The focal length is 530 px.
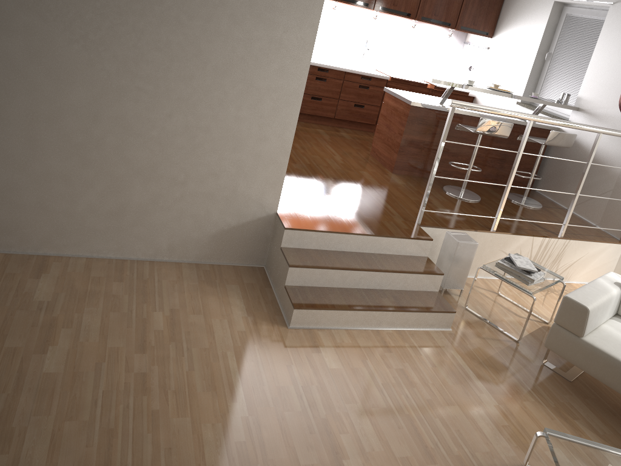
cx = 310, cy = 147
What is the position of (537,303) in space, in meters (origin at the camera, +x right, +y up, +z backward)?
(1.90, -1.31, -4.46)

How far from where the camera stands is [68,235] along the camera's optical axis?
3.53 meters

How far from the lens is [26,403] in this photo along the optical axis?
238 cm

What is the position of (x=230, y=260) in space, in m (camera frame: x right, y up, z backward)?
(-0.59, -0.83, -3.93)

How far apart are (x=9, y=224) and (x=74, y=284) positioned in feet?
1.97

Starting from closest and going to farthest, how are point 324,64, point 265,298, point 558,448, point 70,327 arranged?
point 558,448
point 70,327
point 265,298
point 324,64

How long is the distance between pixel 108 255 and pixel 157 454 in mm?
1664

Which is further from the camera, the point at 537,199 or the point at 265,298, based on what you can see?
the point at 537,199

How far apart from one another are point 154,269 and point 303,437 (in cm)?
162

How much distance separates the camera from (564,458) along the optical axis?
2.44m

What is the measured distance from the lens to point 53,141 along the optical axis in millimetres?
3313

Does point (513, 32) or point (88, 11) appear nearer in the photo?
point (88, 11)

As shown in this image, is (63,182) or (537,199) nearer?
(63,182)

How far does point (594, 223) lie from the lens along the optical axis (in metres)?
5.44

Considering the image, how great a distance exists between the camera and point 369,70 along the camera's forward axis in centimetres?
727

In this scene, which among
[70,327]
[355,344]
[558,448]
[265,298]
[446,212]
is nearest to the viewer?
[558,448]

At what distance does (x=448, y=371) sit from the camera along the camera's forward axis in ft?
10.8

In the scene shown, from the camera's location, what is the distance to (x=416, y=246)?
4074 mm

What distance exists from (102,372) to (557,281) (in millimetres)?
3193

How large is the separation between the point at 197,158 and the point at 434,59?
523cm

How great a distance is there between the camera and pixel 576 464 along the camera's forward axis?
2424mm

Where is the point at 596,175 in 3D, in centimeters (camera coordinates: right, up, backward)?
(296, -29, -550)

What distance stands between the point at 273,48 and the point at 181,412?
2189mm
